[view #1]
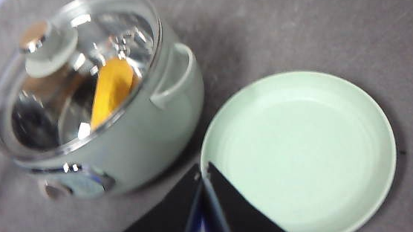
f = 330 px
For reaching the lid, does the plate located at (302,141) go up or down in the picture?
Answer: up
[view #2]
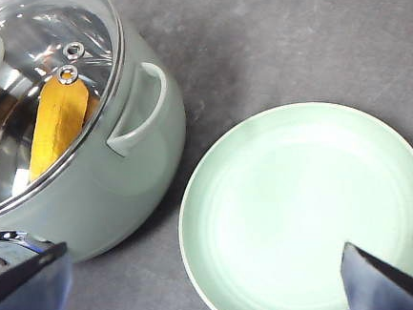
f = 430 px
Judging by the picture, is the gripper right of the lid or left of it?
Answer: right
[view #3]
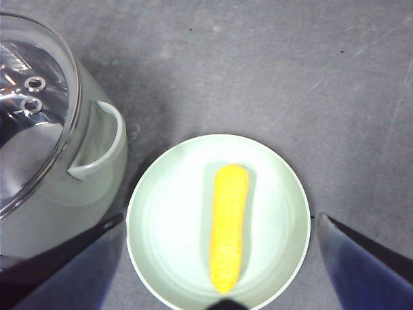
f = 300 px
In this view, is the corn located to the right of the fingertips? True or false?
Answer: true
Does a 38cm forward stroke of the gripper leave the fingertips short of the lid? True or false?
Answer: false
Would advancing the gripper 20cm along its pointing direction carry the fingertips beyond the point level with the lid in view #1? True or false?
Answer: false
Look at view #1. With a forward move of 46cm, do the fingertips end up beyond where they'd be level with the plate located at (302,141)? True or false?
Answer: true
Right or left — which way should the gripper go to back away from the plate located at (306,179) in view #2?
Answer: left
